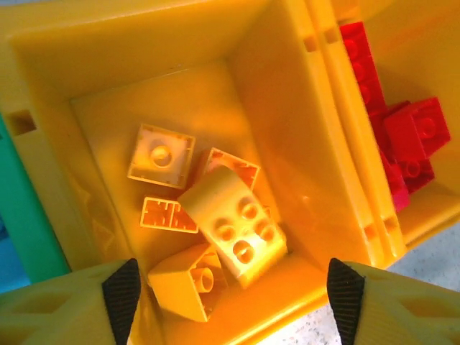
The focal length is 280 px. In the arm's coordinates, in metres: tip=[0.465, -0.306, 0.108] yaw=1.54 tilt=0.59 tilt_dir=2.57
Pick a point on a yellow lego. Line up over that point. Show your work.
Yellow lego: at (221, 204)
Spot straight below the gripper: (194, 235)
Gap right in the image ≈ 0.011 m
Gap up in the image ≈ 0.018 m
Image right, in the arm's axes = (cos(yaw), sin(yaw)) = (cos(1.54), sin(1.54)) = (0.031, 1.000)
Image up, in the arm's axes = (-sin(yaw), cos(yaw)) = (-1.000, 0.031)
Move = gap right * image right + gap up * image up = 0.011 * (0.031, 1.000) + 0.018 * (-1.000, 0.031) = (-0.018, 0.012) m
Goal = tip + move = (0.465, -0.306) + (-0.018, 0.012) = (0.447, -0.294) m
Length of the move = sqrt((-0.018)^2 + 0.012^2) = 0.022 m
Lined up before the move (within 0.02 m)? 0.022 >= 0.02, so no
